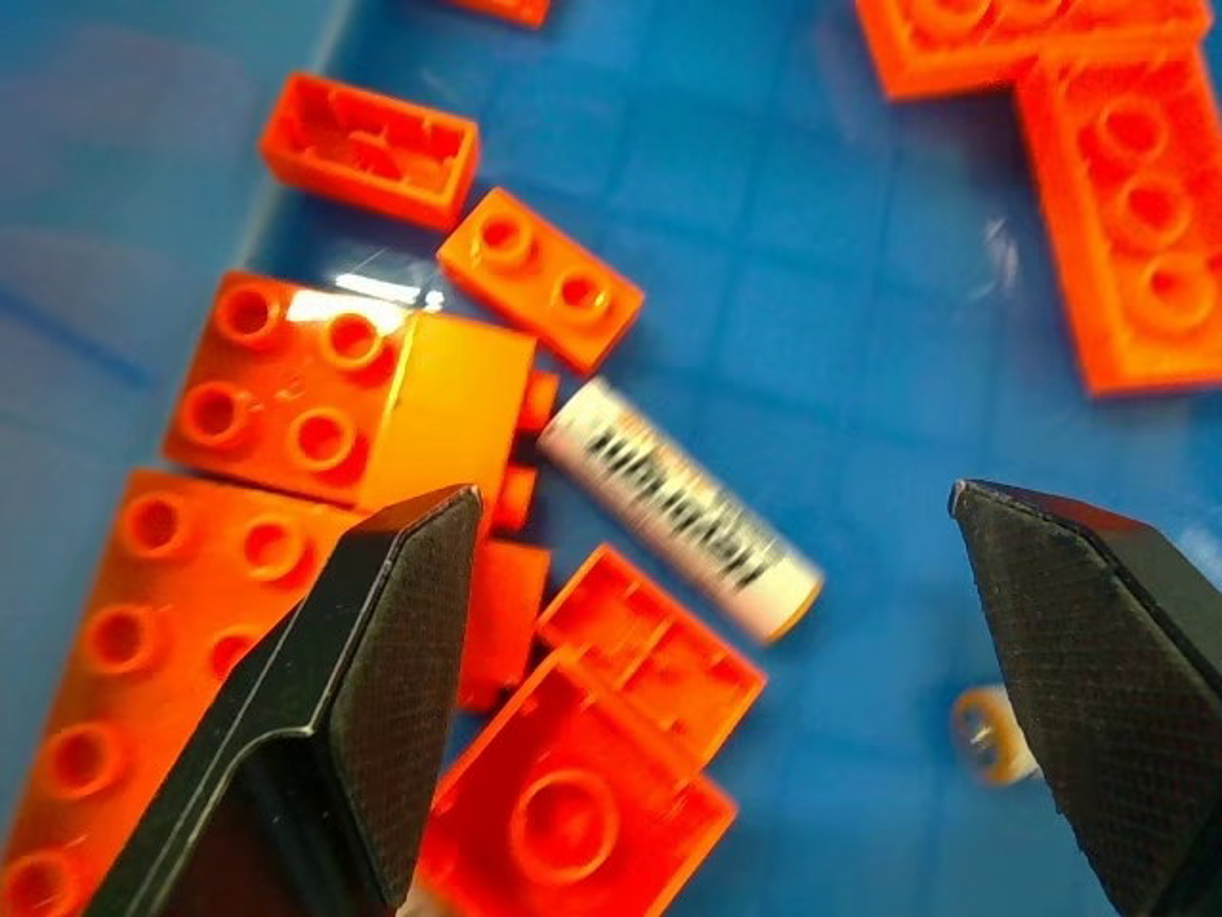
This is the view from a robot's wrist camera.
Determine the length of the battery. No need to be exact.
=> 5 centimeters
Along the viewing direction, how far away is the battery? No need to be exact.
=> 12 centimeters
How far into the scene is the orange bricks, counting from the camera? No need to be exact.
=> 11 centimeters
